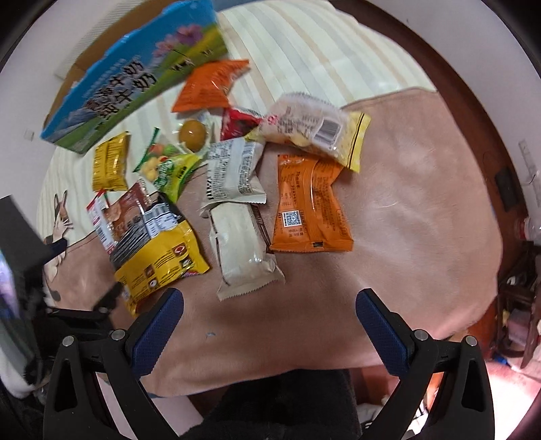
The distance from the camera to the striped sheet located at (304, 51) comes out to 0.185 m.
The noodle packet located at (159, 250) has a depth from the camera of 0.225 m.
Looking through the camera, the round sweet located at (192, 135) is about 0.207 m away.
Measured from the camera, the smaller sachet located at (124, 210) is 0.233 m away.
